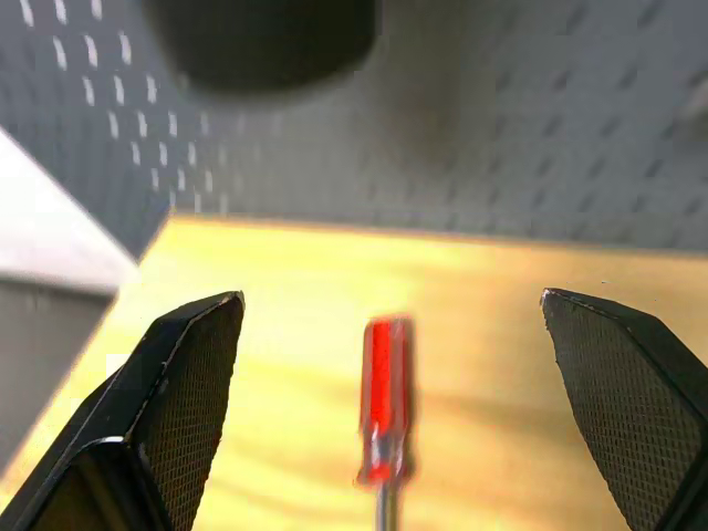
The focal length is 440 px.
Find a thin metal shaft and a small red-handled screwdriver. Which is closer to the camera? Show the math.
Thin metal shaft: at (387, 511), depth ≈ 19.0 cm
Small red-handled screwdriver: at (387, 373), depth ≈ 21.8 cm
Comparison: 19.0 < 21.8
Answer: thin metal shaft
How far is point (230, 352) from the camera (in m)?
0.090
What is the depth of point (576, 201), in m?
0.254
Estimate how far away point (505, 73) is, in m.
0.206
